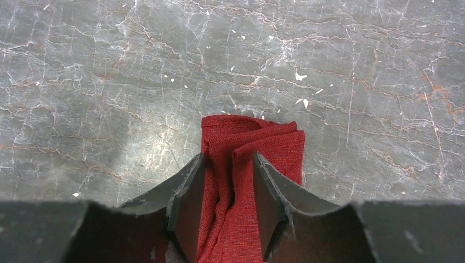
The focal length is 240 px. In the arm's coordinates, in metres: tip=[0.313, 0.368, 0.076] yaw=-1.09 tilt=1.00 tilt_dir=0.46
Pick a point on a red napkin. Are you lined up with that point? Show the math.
Red napkin: at (236, 135)
Going straight down, the gripper lands at: (227, 159)
Error right in the image ≈ 0.007 m
Error up in the image ≈ 0.019 m
Image right, in the arm's axes = (cos(yaw), sin(yaw)) = (cos(-1.09), sin(-1.09)) = (0.462, -0.887)
Image up, in the arm's axes = (-sin(yaw), cos(yaw)) = (0.887, 0.462)
Move = error right × image right + error up × image up = 0.007 × (0.462, -0.887) + 0.019 × (0.887, 0.462) = (0.020, 0.003) m
Target = tip + move = (0.313, 0.368) + (0.020, 0.003) = (0.333, 0.371) m
Length of the move = √(0.020² + 0.003²) = 0.02022 m
Lined up (within 0.02 m)? 0.02022 ≥ 0.02, so no
